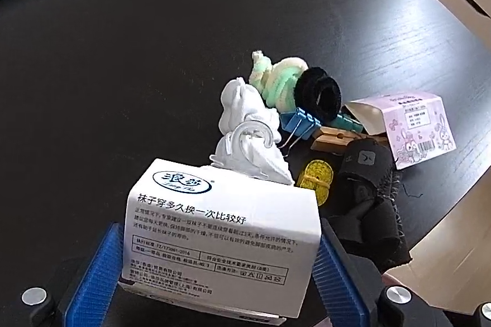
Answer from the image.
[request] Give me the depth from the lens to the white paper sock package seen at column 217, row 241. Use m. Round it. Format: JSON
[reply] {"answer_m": 0.11}
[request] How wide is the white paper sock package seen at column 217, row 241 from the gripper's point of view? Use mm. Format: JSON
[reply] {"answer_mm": 63}
